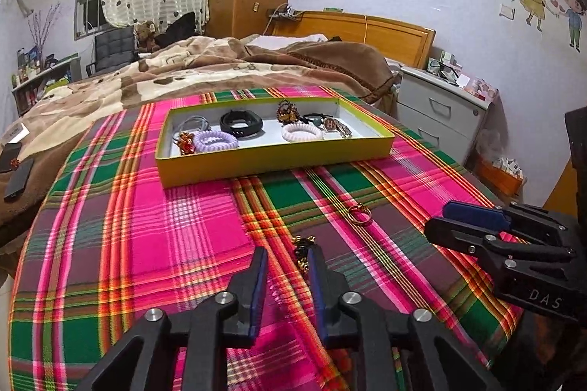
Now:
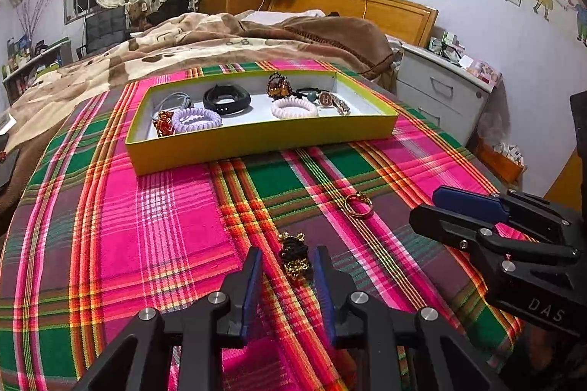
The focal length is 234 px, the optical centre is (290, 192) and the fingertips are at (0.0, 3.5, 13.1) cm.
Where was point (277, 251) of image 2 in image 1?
[291, 251]
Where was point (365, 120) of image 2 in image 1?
[365, 142]
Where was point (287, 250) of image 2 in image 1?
[301, 249]
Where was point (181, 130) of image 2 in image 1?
[203, 149]
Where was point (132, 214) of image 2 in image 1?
[161, 220]
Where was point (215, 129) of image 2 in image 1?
[233, 150]
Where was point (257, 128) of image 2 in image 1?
[270, 150]
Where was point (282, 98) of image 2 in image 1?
[290, 123]
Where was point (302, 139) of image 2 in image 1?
[309, 159]
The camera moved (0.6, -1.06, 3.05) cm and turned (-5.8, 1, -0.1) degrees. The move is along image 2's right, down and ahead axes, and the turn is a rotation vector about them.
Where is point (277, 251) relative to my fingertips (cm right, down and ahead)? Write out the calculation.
Same point in image 1: (291, 251)
Lens distortion: small
Corrected for the turn = (291, 251) rotated by (5.8, -1, 0.1) degrees = (287, 226)
Shift in y = 226 - 251 = -25 px
Pixels from centre = 226 - 192 = 34 px
Depth = (focal length * move down - pixels from centre * move ahead) / shift = (234 * (-1.06) - 34 * 3.05) / (-25) = (-248.04 - 103.7) / (-25) = -351.74 / (-25) = 14.1 cm
Right of the camera = (x - centre x) * depth / focal length = (277 - 290) * 14.1 / 234 = -0.8 cm
Down from the camera = (y - centre y) * depth / focal length = (251 - 192) * 14.1 / 234 = 3.6 cm
From the fingertips = (right, down, depth) - fingertips = (-0.8, 3.6, 14.1) - (0.0, 3.5, 13.1) = (-0.8, 0.1, 1.0) cm
Between the fingers? maybe
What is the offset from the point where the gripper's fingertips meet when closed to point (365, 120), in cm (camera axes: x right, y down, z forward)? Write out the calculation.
Same point in image 1: (365, 142)
Lens distortion: small
Corrected for the turn = (365, 142) rotated by (5.8, -1, 0.1) degrees = (363, 117)
Shift in y = 117 - 120 = -3 px, too small to triangulate
Depth by eye ~ 22.6 cm
Right of the camera ~ 7.8 cm
Down from the camera ~ -7.5 cm
From the fingertips = (right, down, depth) - fingertips = (7.8, -7.5, 22.6) - (0.0, 3.5, 13.1) = (7.8, -11.0, 9.5) cm
Between the fingers? no
